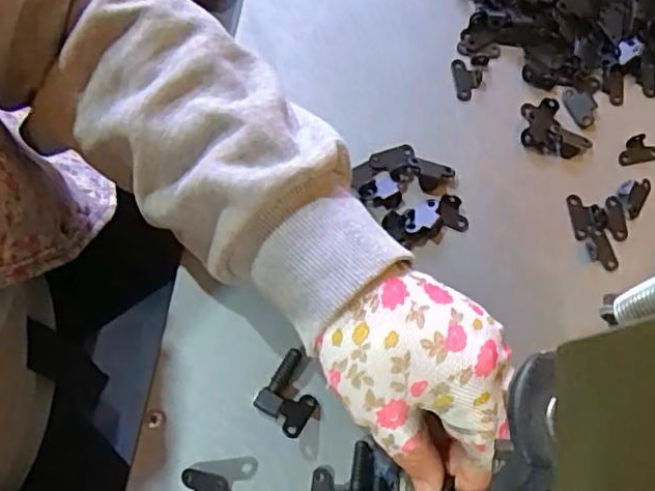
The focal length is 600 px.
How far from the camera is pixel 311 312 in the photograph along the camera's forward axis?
26.0cm

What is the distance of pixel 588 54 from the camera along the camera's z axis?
0.394m

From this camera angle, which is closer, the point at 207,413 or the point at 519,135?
the point at 207,413

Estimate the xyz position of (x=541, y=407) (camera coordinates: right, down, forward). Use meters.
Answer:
(0.047, 0.035, 0.127)

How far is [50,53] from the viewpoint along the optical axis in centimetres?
29.3

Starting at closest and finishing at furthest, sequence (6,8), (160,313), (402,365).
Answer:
(402,365) < (6,8) < (160,313)

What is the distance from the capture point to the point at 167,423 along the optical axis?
1.036 feet

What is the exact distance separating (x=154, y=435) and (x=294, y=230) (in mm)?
139

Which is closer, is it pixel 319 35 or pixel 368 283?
pixel 368 283

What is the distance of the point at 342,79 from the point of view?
1.256ft

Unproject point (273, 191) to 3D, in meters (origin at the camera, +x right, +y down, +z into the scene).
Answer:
(-0.023, -0.023, 0.256)

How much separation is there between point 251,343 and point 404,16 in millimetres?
238

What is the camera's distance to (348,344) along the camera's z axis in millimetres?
252

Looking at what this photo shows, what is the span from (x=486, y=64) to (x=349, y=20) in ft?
0.311

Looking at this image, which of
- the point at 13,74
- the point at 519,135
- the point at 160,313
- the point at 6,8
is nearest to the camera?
the point at 6,8

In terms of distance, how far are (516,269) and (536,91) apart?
0.125 meters

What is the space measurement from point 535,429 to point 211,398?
225mm

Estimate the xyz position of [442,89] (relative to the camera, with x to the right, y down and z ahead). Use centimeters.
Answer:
(7.4, -10.1, 38.9)

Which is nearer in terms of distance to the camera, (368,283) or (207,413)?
(368,283)

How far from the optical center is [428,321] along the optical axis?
248mm

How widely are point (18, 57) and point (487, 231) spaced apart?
0.260m

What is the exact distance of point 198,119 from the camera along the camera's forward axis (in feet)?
0.905

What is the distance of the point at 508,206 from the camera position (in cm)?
36.0
